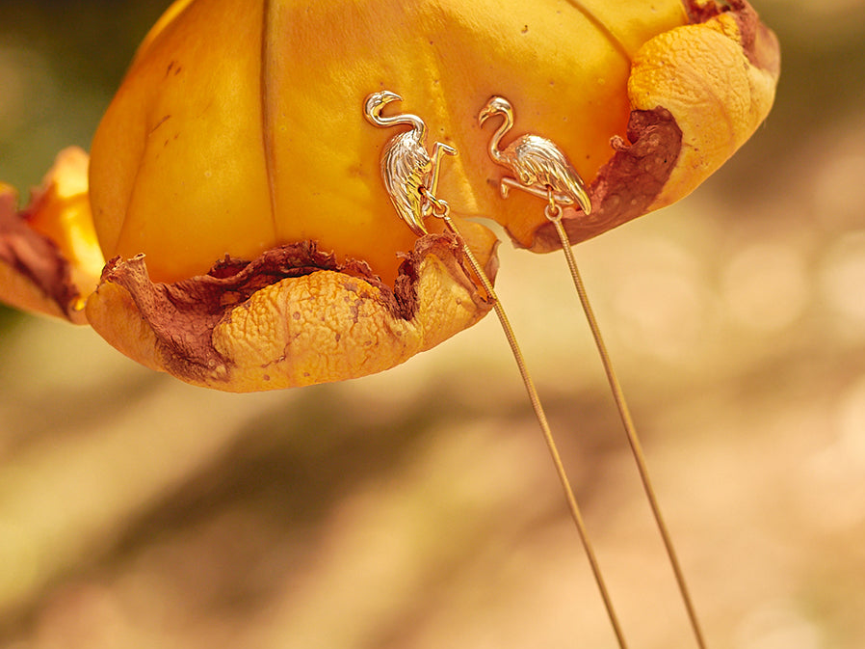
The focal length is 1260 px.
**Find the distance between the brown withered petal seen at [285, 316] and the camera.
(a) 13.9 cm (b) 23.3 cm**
a

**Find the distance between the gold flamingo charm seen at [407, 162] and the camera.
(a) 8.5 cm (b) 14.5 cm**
b

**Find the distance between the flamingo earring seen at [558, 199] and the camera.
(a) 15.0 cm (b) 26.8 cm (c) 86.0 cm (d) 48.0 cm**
a

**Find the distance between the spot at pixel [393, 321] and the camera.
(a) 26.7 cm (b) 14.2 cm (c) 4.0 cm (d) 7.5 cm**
b

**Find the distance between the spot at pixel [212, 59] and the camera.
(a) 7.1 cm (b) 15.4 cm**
b

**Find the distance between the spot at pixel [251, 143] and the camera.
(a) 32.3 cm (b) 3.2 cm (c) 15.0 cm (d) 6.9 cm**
c

